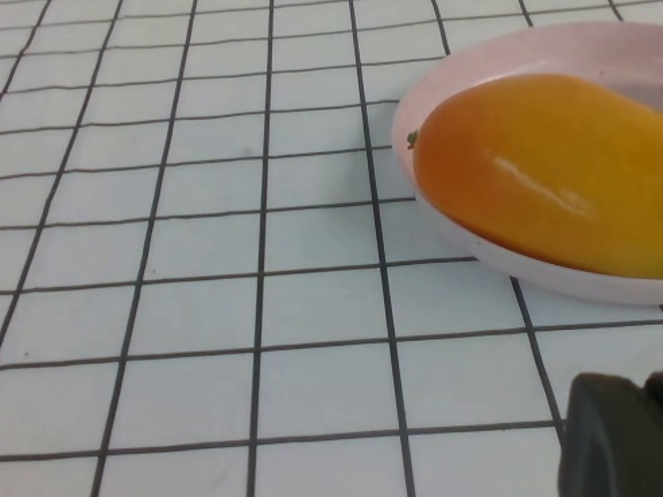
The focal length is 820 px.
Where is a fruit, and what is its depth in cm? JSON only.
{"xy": [561, 170], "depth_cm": 27.4}
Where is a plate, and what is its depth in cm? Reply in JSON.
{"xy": [636, 59], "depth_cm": 38.2}
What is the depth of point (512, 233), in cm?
28.8
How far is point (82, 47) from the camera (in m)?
0.462
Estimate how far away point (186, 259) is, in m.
0.323
